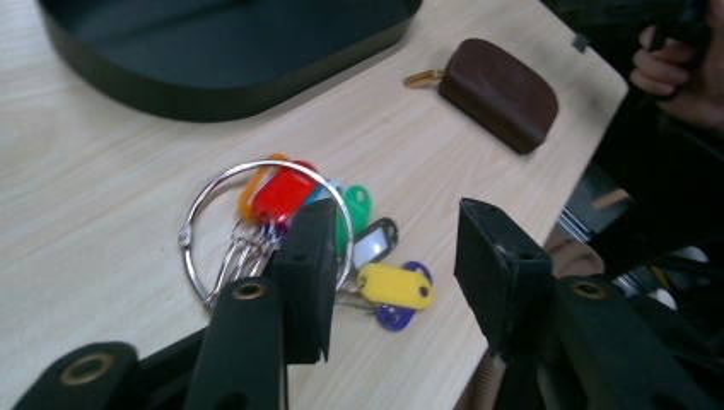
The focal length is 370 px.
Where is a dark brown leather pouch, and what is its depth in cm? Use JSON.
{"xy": [490, 86], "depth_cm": 30.6}
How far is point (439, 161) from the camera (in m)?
0.279
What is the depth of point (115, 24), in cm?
22.1
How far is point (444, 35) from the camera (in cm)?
36.9
